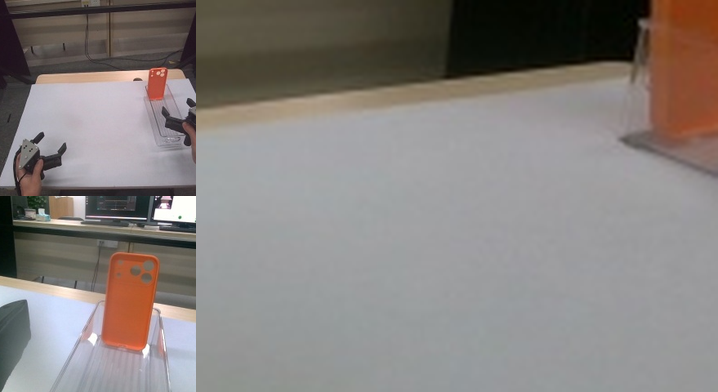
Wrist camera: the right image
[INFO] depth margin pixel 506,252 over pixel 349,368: 9.6 centimetres
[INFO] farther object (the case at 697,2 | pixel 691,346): The case at 697,2
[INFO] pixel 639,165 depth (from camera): 48.5 centimetres
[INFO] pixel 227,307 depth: 29.3 centimetres
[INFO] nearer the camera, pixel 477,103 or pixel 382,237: Pixel 382,237
